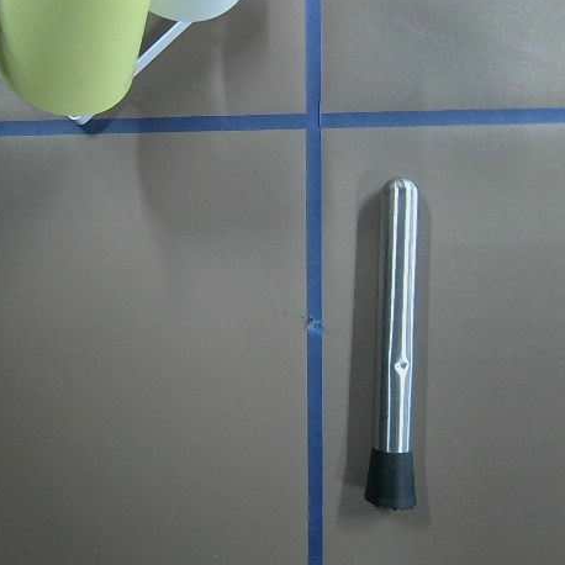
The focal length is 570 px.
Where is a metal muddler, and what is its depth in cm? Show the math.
Position in the image: (390, 474)
Edges: (390, 507), (394, 179)
Size in the image = √((394 − 390)² + (507 − 179)²) = 328 px
Physical size ≈ 20.6 cm
Distance from the camera = focal length × physical size ÷ size in the image = 570 × 20.6 ÷ 328 = 35.8 cm
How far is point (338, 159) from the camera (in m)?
0.376
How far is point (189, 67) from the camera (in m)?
0.378
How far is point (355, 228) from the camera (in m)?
0.377
